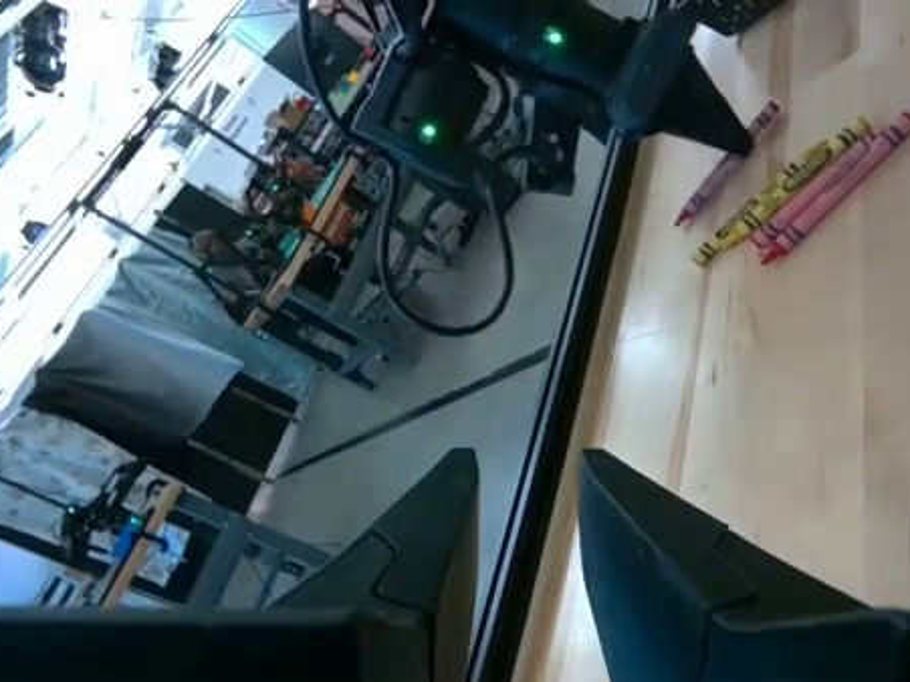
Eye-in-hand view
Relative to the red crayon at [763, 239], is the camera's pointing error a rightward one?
no
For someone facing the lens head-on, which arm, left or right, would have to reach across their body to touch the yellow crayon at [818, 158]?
right
